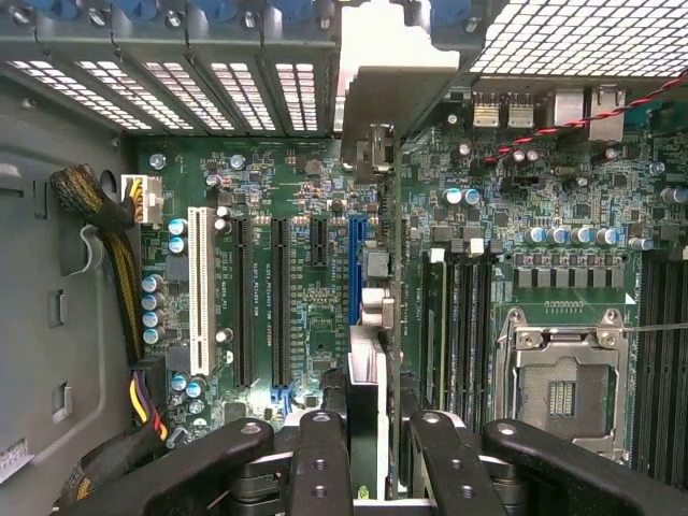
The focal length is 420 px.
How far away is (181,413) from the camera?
0.228 m

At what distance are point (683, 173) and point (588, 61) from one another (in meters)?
0.110

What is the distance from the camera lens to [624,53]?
0.168 m

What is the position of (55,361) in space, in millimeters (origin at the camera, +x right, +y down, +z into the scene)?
(-114, 39, 166)

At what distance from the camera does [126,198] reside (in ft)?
0.606

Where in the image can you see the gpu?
(369, 371)

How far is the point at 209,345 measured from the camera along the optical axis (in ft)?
0.709

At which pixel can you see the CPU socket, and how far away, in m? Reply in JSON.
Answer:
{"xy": [558, 382], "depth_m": 0.235}

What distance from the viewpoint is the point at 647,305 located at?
23.3 cm

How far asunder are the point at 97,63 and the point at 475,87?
15.8cm

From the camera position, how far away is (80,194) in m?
0.154

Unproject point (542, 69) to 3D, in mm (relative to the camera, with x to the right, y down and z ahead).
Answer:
(87, -85, 183)

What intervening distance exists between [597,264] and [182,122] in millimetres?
230

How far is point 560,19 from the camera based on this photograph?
0.141m

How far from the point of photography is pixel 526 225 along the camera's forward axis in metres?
0.231

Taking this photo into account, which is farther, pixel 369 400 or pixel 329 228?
pixel 329 228

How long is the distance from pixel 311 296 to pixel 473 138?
0.121m

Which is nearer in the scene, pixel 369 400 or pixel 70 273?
pixel 369 400
